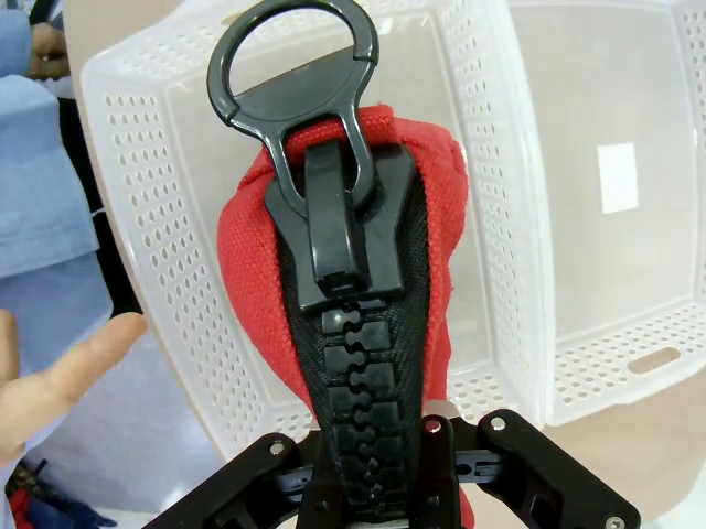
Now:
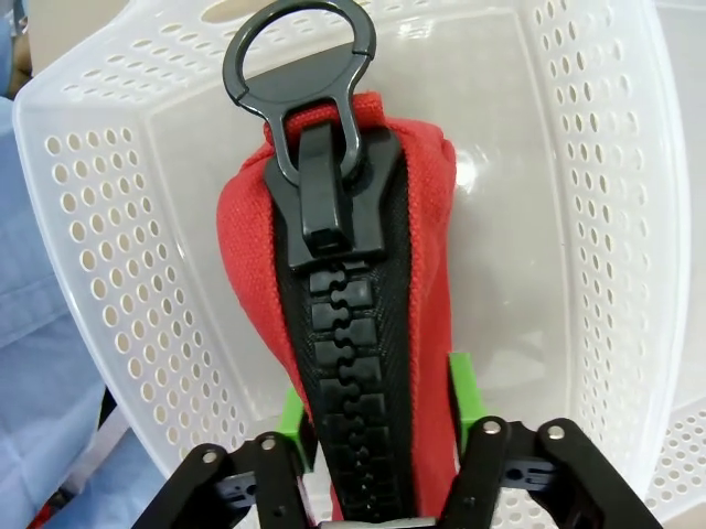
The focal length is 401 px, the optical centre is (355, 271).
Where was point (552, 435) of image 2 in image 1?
on the gripper
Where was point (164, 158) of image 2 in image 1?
[179, 119]
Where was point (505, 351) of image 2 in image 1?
hidden
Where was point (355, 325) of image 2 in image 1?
moved
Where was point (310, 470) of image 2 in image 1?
hidden
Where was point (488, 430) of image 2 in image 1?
on the gripper
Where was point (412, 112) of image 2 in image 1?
hidden
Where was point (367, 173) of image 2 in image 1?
moved
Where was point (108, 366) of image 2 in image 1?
[139, 255]
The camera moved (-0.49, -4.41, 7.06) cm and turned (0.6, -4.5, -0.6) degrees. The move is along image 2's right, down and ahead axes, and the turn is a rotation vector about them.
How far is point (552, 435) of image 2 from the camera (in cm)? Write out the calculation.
In image 1: it moves with the camera, so can't triangulate
Estimated depth: about 9.3 cm
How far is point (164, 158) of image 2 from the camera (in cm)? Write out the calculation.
In image 1: (179, 119)
Lens distortion: too large to triangulate
Estimated depth: about 17.1 cm
